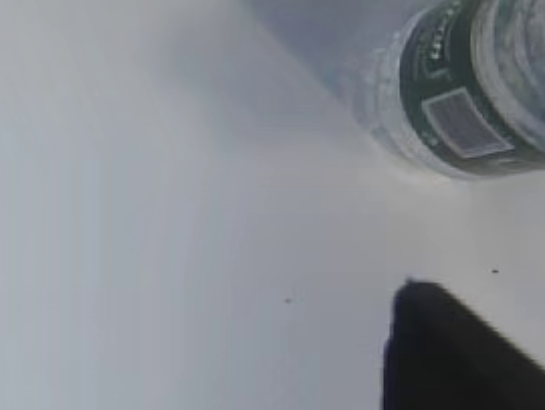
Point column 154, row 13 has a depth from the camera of 12.9 inches.
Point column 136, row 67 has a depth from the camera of 12.8 inches.
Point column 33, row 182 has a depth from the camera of 12.4 inches.
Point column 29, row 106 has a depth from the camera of 12.5 inches.
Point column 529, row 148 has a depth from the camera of 10.9 inches.
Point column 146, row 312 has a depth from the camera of 12.7 inches.
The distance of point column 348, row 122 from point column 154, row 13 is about 3.0 inches.
